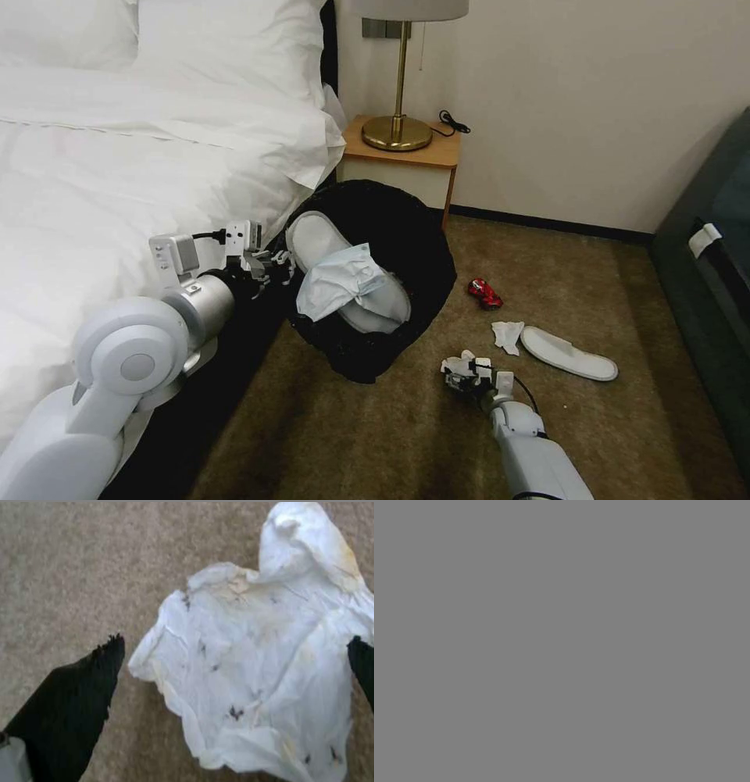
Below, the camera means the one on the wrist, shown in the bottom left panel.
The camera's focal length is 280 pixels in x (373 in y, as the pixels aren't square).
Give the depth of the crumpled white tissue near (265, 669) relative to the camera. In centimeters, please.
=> 12.0 centimeters.
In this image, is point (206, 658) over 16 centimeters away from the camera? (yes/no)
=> No.
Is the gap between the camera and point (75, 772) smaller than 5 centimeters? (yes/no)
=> No.
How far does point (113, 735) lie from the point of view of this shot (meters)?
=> 0.137 meters.
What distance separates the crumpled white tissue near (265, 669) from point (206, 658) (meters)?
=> 0.028 meters.
